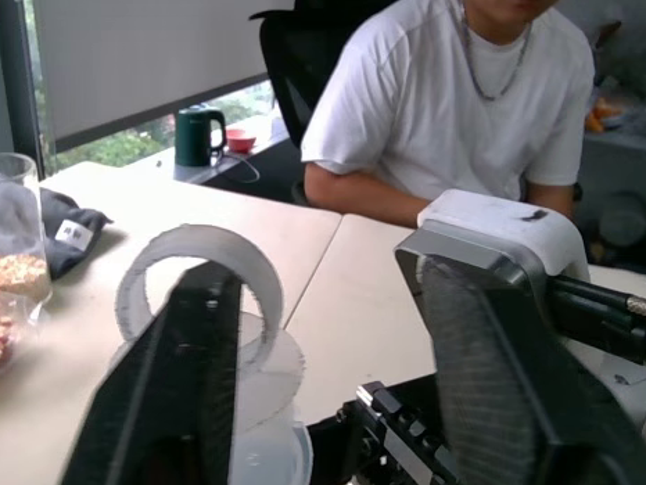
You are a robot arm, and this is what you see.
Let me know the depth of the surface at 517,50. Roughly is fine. That's 934 millimetres.
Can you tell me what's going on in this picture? Two dark gripper fingers reach over a pale table holding a roll of tape and other items, while a person in a white T-shirt sits on the far side.
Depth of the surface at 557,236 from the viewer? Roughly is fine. Maybe 137 millimetres.
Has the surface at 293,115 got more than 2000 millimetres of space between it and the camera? No
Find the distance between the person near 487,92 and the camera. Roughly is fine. The person near 487,92 sits about 937 millimetres away.
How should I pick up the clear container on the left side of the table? Grip it gently around its sides and keep it upright so the contents don't spill.
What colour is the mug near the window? The mug is dark green.
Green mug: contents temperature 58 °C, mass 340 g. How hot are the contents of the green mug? The contents of the green mug are at 58 °C.
